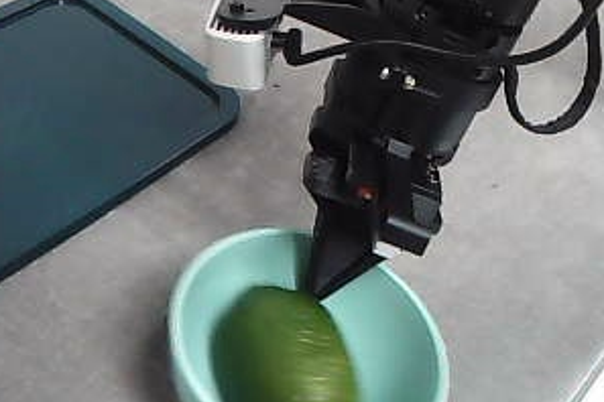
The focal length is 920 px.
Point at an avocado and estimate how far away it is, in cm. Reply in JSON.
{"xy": [285, 376], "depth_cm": 38.3}
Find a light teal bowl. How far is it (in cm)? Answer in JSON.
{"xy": [389, 331], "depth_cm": 41.9}
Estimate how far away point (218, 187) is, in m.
0.516
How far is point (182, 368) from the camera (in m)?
0.372
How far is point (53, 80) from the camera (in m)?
0.548
